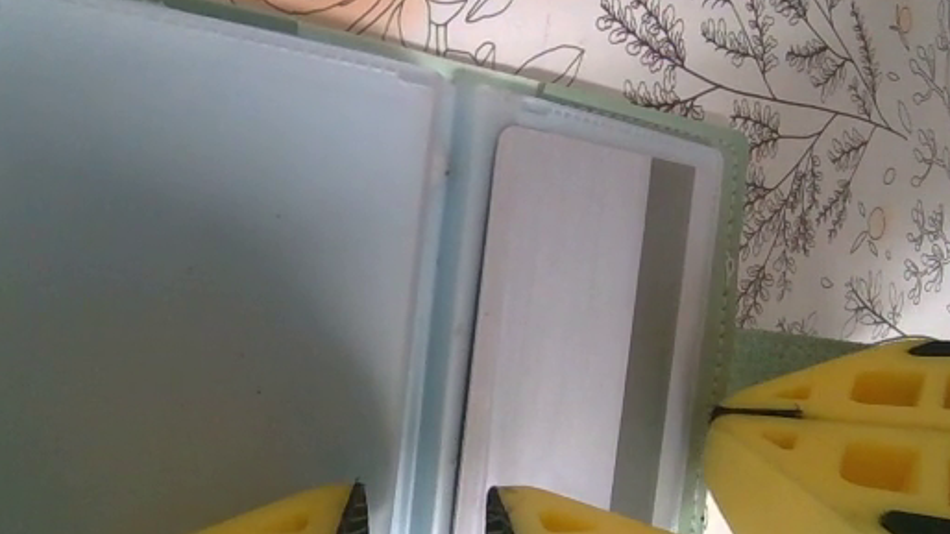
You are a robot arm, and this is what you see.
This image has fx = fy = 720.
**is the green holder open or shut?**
It's open and lying flat.

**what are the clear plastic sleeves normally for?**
holding and protecting cards or papers

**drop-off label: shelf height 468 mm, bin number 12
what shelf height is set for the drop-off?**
The shelf height is 468 mm.

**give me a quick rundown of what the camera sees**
A pale green holder with clear plastic sleeves lies on a surface printed with line-drawn plants. A pale card with a grey stripe sits in the right-hand sleeve. Yellow gripper fingers show along the bottom and at the lower right.

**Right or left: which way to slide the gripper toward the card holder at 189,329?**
left

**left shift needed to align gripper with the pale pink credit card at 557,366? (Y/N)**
N

